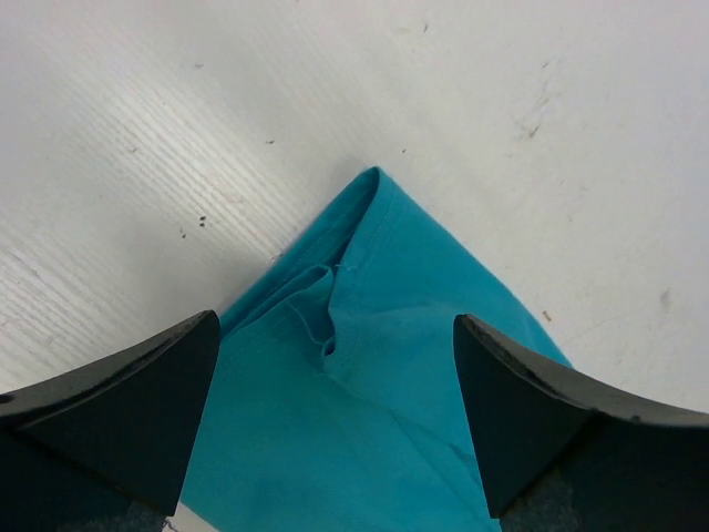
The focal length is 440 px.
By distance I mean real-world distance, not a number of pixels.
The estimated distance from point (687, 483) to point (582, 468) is 1.8 cm.
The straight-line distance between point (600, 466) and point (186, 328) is 10.5 cm.
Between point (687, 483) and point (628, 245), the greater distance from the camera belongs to point (628, 245).
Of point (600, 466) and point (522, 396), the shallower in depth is point (600, 466).
